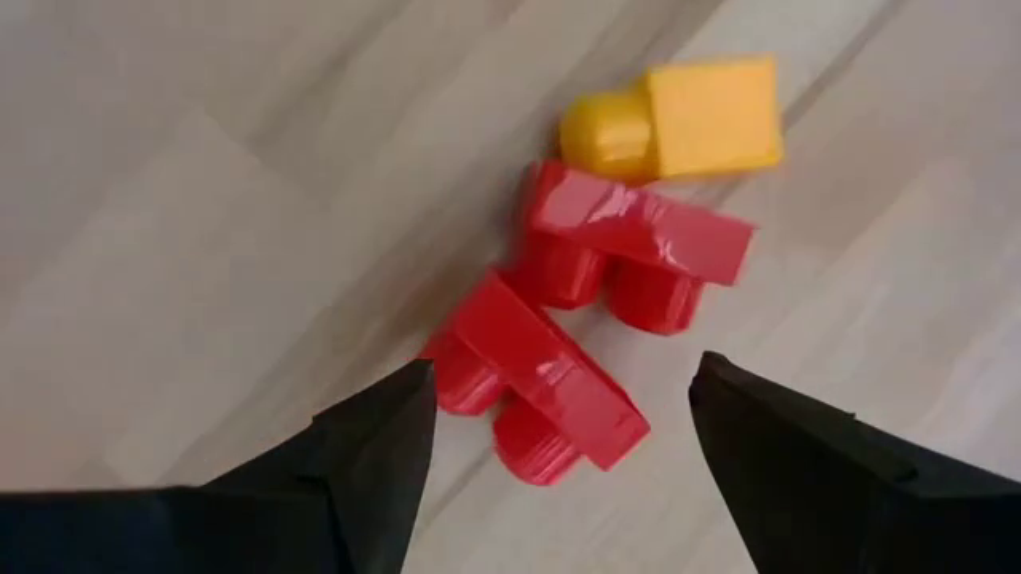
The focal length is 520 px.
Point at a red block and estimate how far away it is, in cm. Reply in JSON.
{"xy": [614, 236], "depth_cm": 14.0}
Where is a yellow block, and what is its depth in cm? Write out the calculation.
Position in the image: (689, 125)
Edge pixels: (561, 133), (777, 111)
Apparent size = √((777 − 561)² + (133 − 111)²) = 217 px
Actual size ≈ 6.2 cm
Depth = focal length × actual size / apparent size = 520 × 6.2 / 217 = 14.9 cm
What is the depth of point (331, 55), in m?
0.154
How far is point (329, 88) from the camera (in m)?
0.154
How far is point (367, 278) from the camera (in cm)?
16.0
